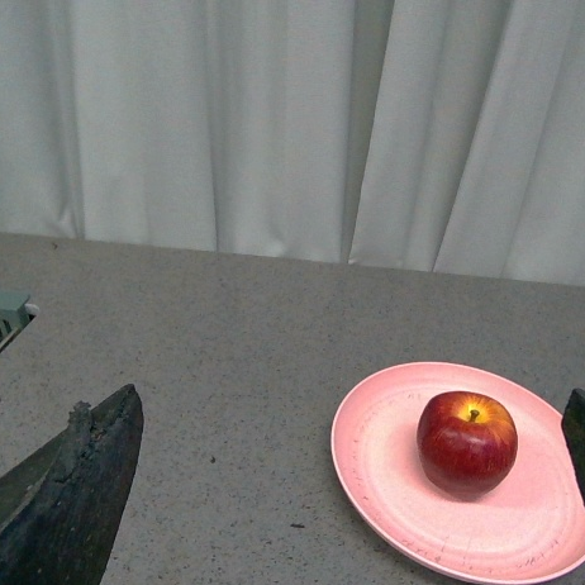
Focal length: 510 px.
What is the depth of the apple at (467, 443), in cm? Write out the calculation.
Actual size ≈ 8.4 cm
Opposite edges: (467, 391), (467, 498)
Size in pixels = 498 − 391 = 107 px
Depth = focal length × actual size ÷ size in pixels = 510 × 8.4 ÷ 107 = 40.0 cm
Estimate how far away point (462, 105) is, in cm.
63.7
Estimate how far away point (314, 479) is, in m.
0.434
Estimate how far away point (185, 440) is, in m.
0.462
